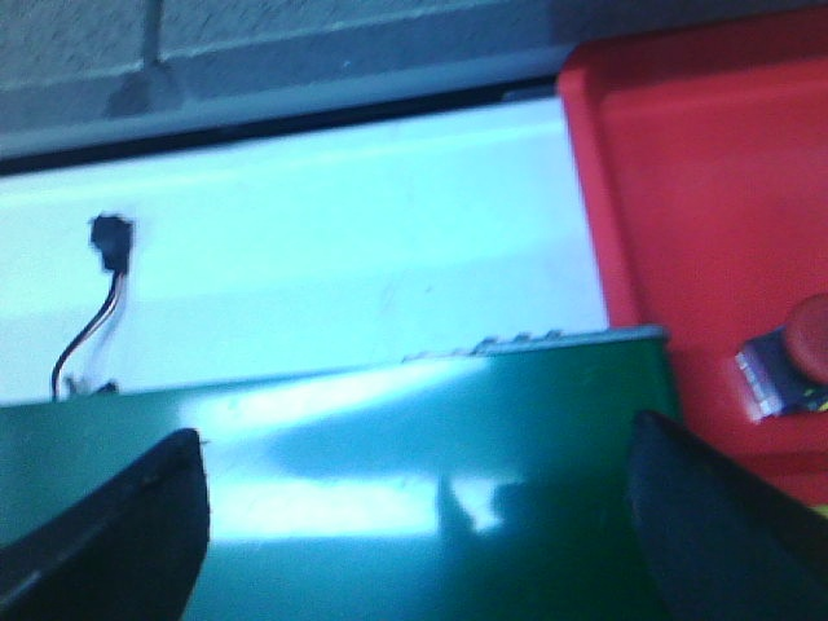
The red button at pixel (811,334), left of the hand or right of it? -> Easy: right.
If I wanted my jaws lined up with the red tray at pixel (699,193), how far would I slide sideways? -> 15.0 centimetres right, approximately.
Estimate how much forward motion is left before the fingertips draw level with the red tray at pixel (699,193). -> About 24.4 centimetres, forward only.
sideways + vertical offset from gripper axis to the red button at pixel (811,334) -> It's 14.7 centimetres right and 2.8 centimetres down.
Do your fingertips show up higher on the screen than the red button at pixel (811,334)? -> No.
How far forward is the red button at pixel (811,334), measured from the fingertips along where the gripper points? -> Looks like 12.4 centimetres.
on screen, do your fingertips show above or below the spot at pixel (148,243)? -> The fingertips appear below the spot at pixel (148,243) in the shot.
